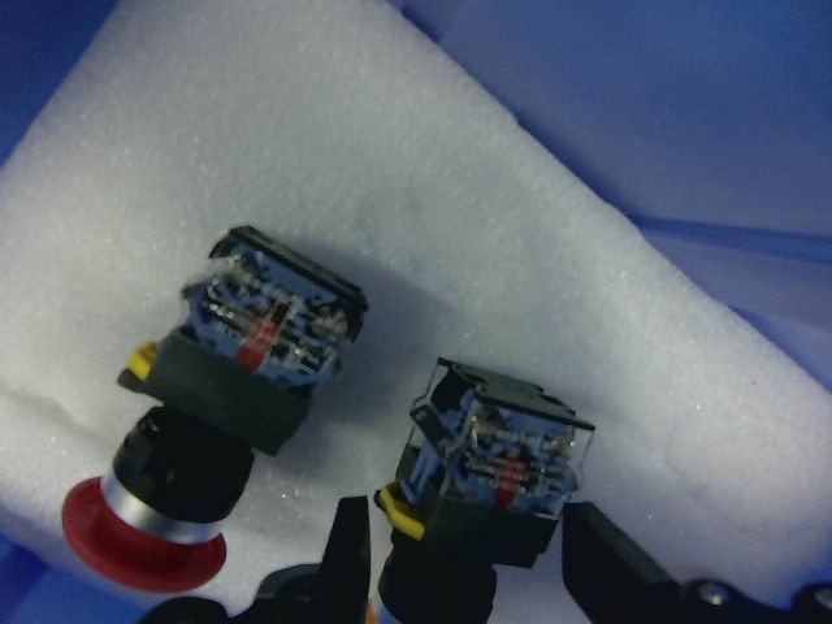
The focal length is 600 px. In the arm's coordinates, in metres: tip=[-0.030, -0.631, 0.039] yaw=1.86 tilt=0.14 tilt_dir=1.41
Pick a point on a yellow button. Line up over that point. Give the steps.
Yellow button: pixel (402, 512)
Going straight down, the gripper lands at: (466, 530)
Offset right in the image: about -0.017 m
Offset up in the image: about 0.013 m
Image right, in the arm's axes = (cos(yaw), sin(yaw)) = (cos(1.86), sin(1.86)) = (-0.285, 0.958)
Image up, in the arm's axes = (-sin(yaw), cos(yaw)) = (-0.958, -0.285)
Move = offset right * image right + offset up * image up = -0.017 * (-0.285, 0.958) + 0.013 * (-0.958, -0.285) = (-0.008, -0.020) m
Target = tip + move = (-0.030, -0.631) + (-0.008, -0.020) = (-0.038, -0.651) m
Distance to move = sqrt((-0.008)^2 + (-0.020)^2) = 0.022 m
Lined up already (within 0.02 m)? 0.022 >= 0.02, so no
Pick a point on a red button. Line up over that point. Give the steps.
Red button: pixel (241, 391)
Going straight down, the gripper lands at: (466, 530)
Offset right in the image: about -0.052 m
Offset up in the image: about 0.047 m
Image right, in the arm's axes = (cos(yaw), sin(yaw)) = (cos(1.86), sin(1.86)) = (-0.285, 0.958)
Image up, in the arm's axes = (-sin(yaw), cos(yaw)) = (-0.958, -0.285)
Move = offset right * image right + offset up * image up = -0.052 * (-0.285, 0.958) + 0.047 * (-0.958, -0.285) = (-0.030, -0.063) m
Target = tip + move = (-0.030, -0.631) + (-0.030, -0.063) = (-0.060, -0.694) m
Distance to move = sqrt((-0.030)^2 + (-0.063)^2) = 0.070 m
Lined up already (within 0.02 m)? 0.070 >= 0.02, so no
